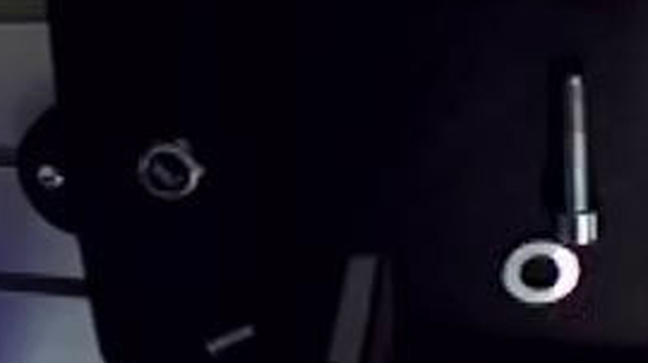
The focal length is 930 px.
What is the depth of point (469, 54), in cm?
25.8
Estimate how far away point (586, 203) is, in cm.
27.3
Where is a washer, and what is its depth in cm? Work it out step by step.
Location: (534, 251)
Edge pixels: (502, 274), (579, 274)
Size in pixels = 579 − 502 = 77 px
Actual size ≈ 2.4 cm
Depth = focal length × actual size / size in pixels = 930 × 2.4 / 77 = 29.0 cm
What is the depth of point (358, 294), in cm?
15.0
